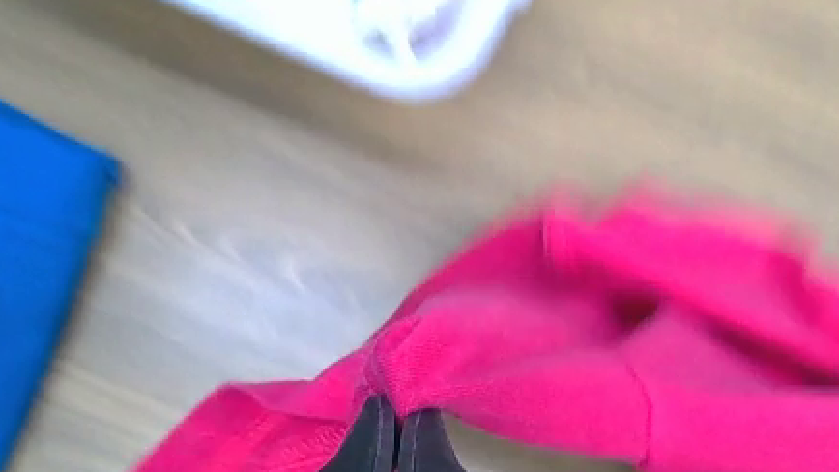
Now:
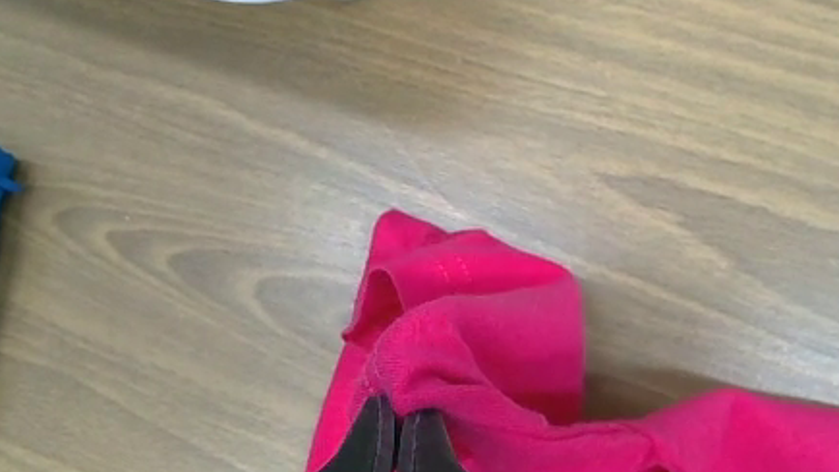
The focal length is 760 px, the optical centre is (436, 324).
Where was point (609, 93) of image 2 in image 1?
[542, 169]
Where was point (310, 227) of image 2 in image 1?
[344, 232]
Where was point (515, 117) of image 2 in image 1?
[484, 176]
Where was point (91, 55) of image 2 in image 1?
[187, 97]
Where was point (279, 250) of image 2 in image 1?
[321, 246]
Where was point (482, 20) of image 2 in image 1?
[466, 114]
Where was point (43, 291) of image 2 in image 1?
[132, 261]
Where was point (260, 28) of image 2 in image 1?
[317, 97]
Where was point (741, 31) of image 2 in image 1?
[617, 142]
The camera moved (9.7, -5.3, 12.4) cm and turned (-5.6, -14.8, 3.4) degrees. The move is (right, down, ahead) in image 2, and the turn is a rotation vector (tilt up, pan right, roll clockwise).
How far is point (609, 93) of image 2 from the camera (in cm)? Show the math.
Same point in image 1: (542, 169)
Lens distortion: small
Without the rotation = (542, 169) rotated by (5.6, 14.8, -3.4) degrees = (747, 62)
Shift in x = 747 − 609 = 138 px
Pixels from centre = 747 − 436 = 311 px
Depth = (focal length × move right − pixels from centre × move ahead) ÷ shift = (760 × 9.7 − 311 × 12.4) ÷ 138 = (7372 − 3856.4) ÷ 138 = 3515.6 ÷ 138 = 25.5 cm
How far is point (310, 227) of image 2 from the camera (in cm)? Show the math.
Same point in image 1: (344, 232)
Lens distortion: small
Without the rotation = (344, 232) rotated by (5.6, 14.8, -3.4) degrees = (534, 155)
Shift in x = 534 − 310 = 224 px
Pixels from centre = 534 − 436 = 98 px
Depth = (focal length × move right − pixels from centre × move ahead) ÷ shift = (760 × 9.7 − 98 × 12.4) ÷ 224 = (7372 − 1215.2) ÷ 224 = 6156.8 ÷ 224 = 27.5 cm
